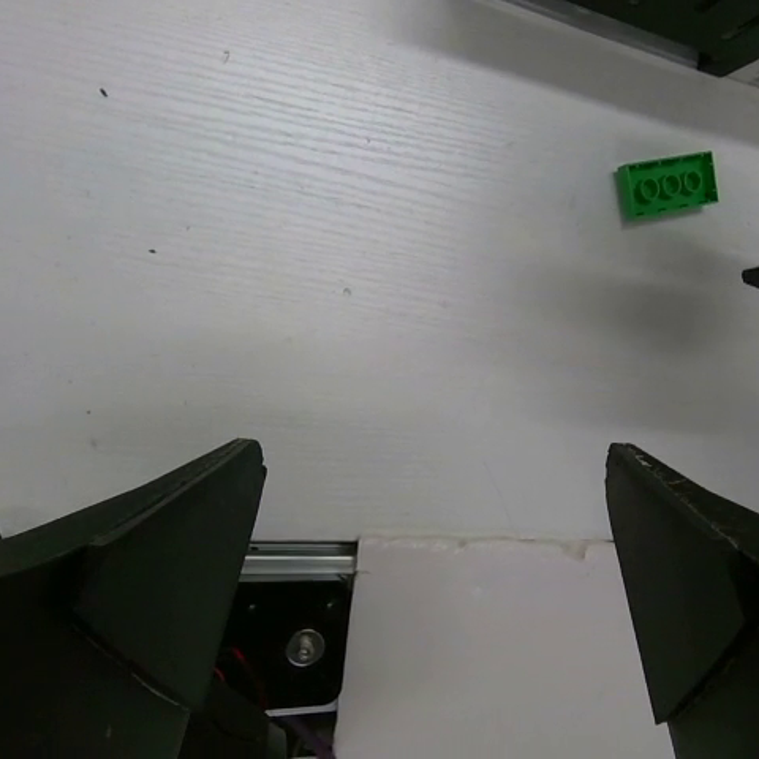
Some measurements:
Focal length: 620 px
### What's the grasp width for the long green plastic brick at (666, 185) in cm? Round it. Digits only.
3

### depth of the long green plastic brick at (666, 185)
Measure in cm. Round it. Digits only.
38

